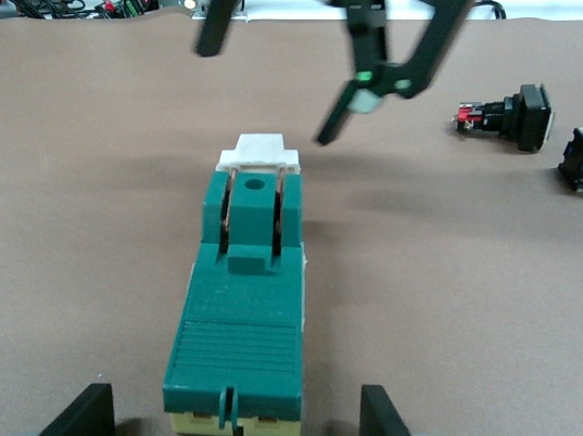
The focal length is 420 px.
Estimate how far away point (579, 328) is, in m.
0.18
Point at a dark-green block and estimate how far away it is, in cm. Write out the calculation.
Pixel: (242, 311)
Edge pixels: (188, 285), (304, 288)
Apparent size = √((304 - 188)² + (288 - 285)²) = 116 px
Real size ≈ 4.3 cm
Depth = focal length · real size / apparent size = 420 · 4.3 / 116 = 15.6 cm
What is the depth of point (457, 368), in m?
0.17
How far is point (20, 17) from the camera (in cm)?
62.8
